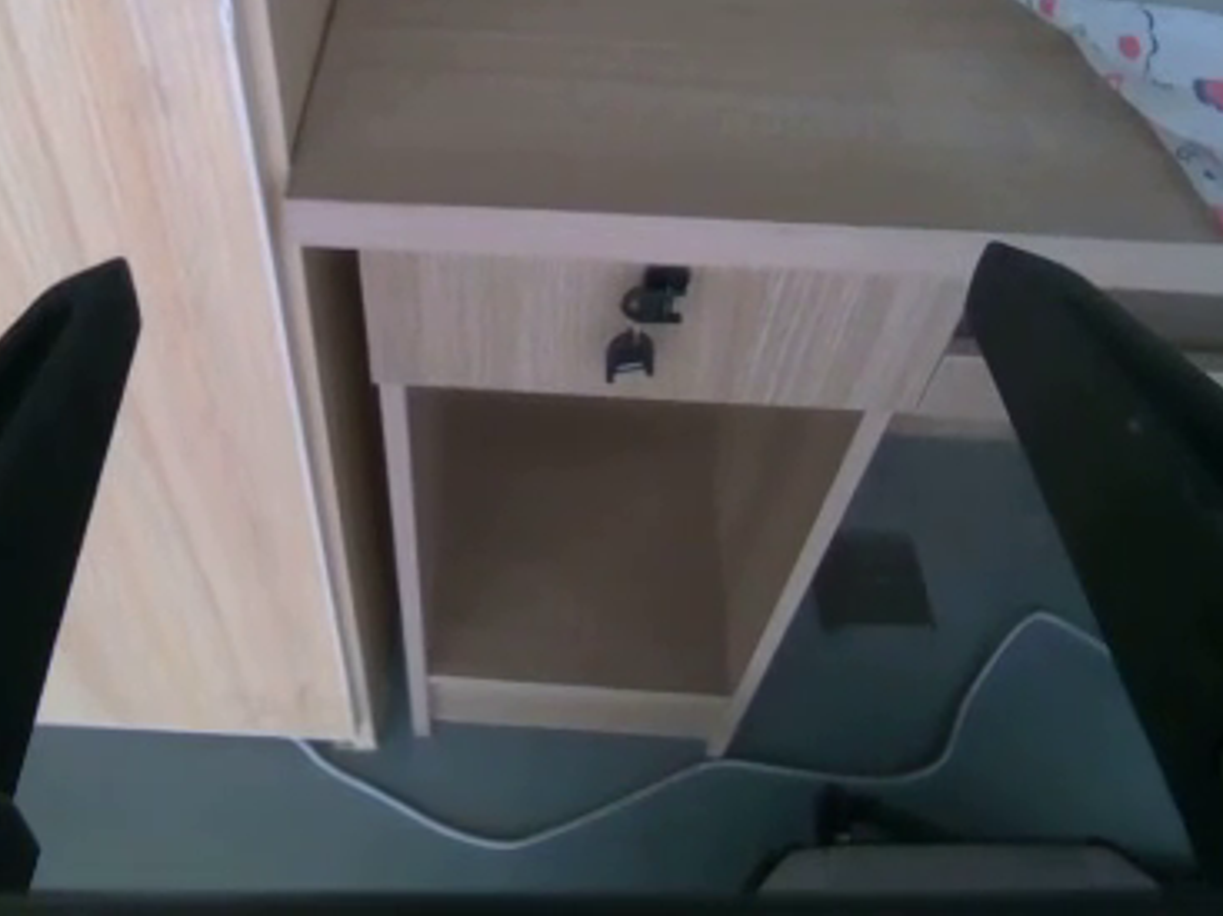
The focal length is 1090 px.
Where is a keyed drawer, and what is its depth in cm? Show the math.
Location: (791, 338)
Edge pixels: (368, 319), (944, 345)
Size in the image = sqrt((944 - 368)**2 + (345 - 319)**2) = 577 px
Actual size ~ 29.4 cm
Distance from the camera = focal length * actual size / size in the image = 1090 * 29.4 / 577 = 55.5 cm
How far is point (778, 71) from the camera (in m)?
0.546
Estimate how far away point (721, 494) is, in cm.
103.1
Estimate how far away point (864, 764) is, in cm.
103.5
